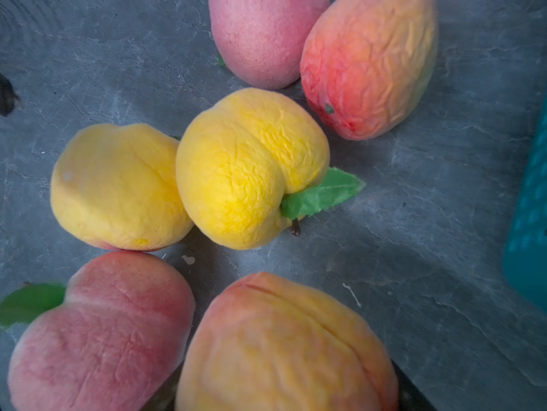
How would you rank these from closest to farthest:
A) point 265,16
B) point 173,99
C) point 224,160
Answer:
point 224,160 → point 265,16 → point 173,99

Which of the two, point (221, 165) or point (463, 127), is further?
point (463, 127)

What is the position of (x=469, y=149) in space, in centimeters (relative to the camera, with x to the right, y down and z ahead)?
(11.8, -3.1, 13.1)

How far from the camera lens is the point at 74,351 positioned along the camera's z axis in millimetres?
99

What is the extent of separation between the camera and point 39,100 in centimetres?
26.7

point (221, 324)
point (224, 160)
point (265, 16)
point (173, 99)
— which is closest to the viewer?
point (221, 324)

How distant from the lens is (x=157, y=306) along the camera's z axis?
11.9 cm

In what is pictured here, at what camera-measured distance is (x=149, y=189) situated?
0.398 ft

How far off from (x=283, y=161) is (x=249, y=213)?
25 millimetres

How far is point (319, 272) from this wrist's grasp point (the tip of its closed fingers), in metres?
0.054

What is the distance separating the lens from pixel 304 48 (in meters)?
0.120

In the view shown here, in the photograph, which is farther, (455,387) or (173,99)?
(173,99)

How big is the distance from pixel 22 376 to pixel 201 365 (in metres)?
0.086

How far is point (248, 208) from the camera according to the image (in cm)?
9.5

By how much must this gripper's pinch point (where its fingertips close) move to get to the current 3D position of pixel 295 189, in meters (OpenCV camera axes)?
(0.004, -0.057, 0.012)

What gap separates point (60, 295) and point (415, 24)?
0.628 ft

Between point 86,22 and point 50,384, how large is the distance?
13.26 inches

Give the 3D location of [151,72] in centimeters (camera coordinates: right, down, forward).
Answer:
(-11.5, -11.8, 22.4)

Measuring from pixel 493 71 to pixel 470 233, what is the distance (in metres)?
0.098

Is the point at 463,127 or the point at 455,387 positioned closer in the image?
the point at 455,387

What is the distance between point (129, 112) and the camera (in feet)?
0.729

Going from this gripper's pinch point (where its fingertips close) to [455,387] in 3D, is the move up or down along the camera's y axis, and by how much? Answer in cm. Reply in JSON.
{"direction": "down", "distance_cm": 3.7}

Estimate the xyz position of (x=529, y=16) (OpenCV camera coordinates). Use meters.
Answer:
(0.162, -0.111, 0.134)

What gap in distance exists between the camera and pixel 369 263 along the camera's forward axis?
13.6 centimetres

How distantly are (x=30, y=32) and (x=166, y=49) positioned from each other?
0.730 feet

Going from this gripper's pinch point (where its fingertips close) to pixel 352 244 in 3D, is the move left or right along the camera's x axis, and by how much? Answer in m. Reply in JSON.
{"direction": "right", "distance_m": 0.043}

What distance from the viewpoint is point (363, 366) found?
0.063m
